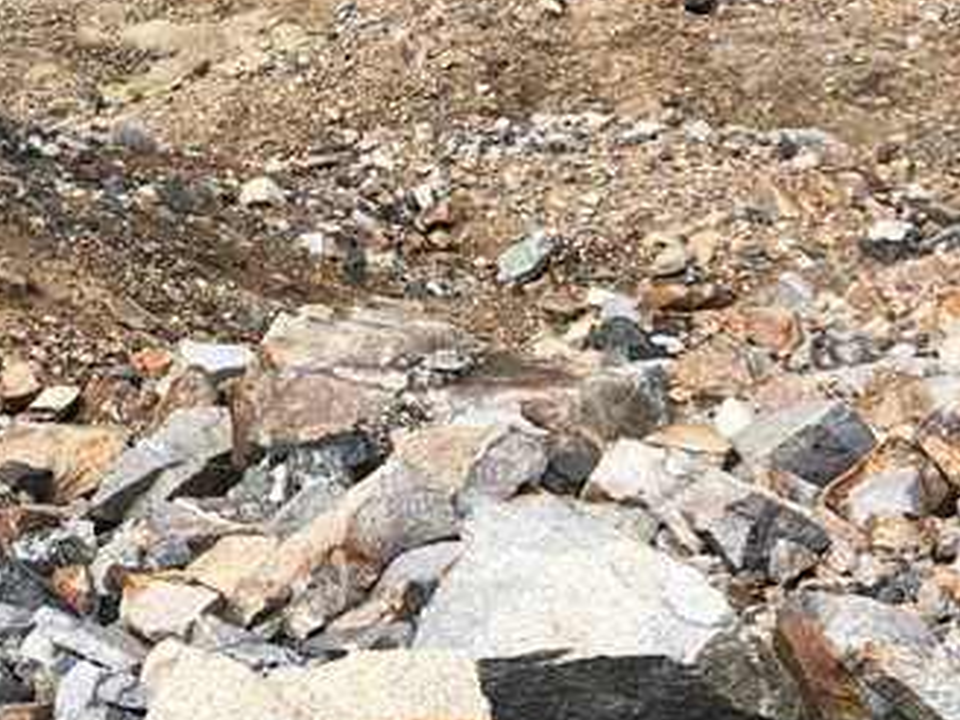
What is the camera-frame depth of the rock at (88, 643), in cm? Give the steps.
Edges: (32, 615), (142, 662)
True size across the line of sight ≈ 39.1 cm
Size in pixels = √((142 − 32)² + (662 − 615)²) = 120 px
Focal length ≈ 1660 px
Depth = focal length × true size ÷ size in pixels = 1660 × 39.1 ÷ 120 = 540.9 cm
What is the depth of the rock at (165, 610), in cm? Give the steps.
Edges: (122, 604), (219, 603)
True size across the line of sight ≈ 33.3 cm
Size in pixels = √((219 − 122)² + (604 − 603)²) = 97 px
Depth = focal length × true size ÷ size in pixels = 1660 × 33.3 ÷ 97 = 569.9 cm
